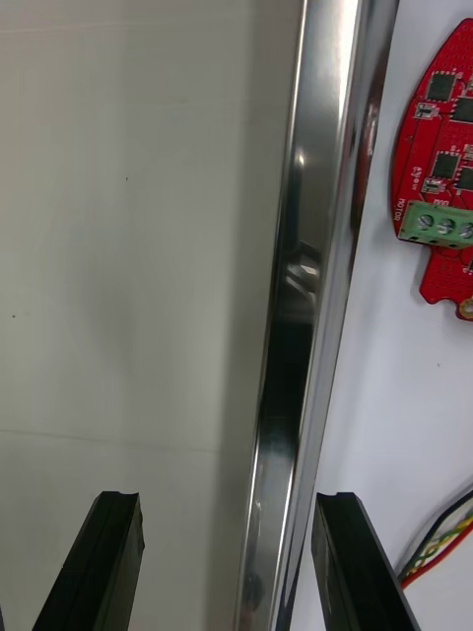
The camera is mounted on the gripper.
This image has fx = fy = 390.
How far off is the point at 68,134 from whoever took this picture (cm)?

10.9

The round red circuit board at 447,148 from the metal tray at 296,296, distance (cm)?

5.9

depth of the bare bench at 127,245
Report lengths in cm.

11.9

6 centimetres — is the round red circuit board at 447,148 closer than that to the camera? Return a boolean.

false

